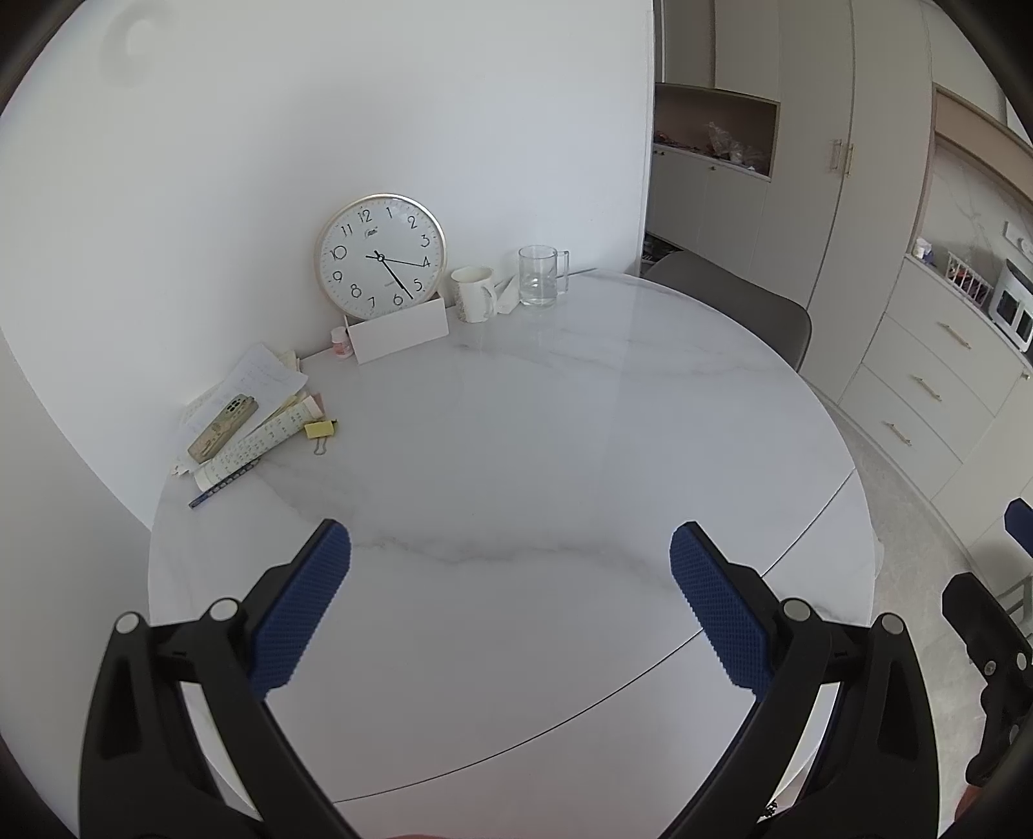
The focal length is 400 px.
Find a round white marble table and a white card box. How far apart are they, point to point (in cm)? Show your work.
Round white marble table: pixel (549, 452), depth ≈ 55.5 cm
White card box: pixel (401, 333), depth ≈ 71.9 cm
Offset across the image ≈ 33.4 cm
Depth offset = 71.9 - 55.5 = 16.4 cm
Distance = √(offset across the image² + depth offset²) = √(33.4² + 16.4²) = 37.2 cm
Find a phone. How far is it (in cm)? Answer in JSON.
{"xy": [223, 436], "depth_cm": 56.7}
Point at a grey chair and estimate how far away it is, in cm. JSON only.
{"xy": [736, 304], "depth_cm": 79.5}
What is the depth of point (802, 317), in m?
0.675
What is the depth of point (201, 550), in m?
0.438
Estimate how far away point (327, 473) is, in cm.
54.0
